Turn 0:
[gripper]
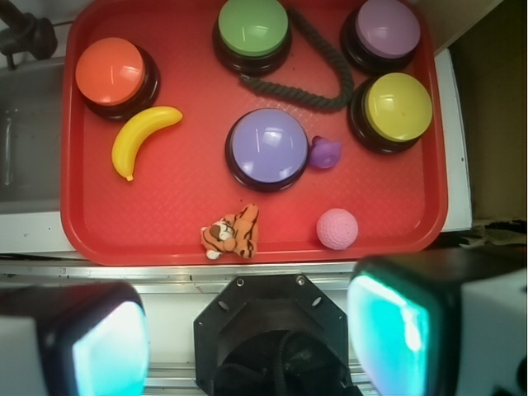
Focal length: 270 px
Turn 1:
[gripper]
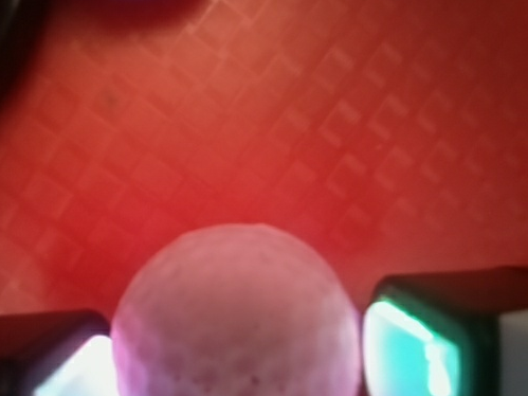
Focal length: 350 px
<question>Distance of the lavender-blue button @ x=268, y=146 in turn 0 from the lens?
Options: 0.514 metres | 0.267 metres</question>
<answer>0.267 metres</answer>
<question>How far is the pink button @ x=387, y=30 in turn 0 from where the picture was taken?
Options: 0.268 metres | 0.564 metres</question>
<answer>0.268 metres</answer>
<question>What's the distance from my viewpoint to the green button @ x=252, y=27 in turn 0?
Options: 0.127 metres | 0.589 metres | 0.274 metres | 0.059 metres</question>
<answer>0.274 metres</answer>
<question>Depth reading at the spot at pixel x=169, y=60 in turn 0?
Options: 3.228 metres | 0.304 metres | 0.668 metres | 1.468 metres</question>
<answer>0.304 metres</answer>
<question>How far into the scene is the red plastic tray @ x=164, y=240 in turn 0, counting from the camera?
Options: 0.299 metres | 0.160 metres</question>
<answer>0.299 metres</answer>
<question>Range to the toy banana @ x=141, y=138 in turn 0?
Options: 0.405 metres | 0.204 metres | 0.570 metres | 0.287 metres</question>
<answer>0.287 metres</answer>
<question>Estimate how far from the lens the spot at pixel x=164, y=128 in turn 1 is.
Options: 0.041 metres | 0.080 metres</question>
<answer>0.080 metres</answer>
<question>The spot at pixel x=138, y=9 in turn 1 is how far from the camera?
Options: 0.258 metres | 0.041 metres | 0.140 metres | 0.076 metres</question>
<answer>0.076 metres</answer>
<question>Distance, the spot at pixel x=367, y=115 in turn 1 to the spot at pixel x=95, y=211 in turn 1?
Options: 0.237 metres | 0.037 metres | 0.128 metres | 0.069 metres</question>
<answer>0.069 metres</answer>
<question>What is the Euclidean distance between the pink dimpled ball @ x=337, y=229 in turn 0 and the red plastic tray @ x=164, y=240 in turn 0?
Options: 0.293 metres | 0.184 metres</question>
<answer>0.184 metres</answer>
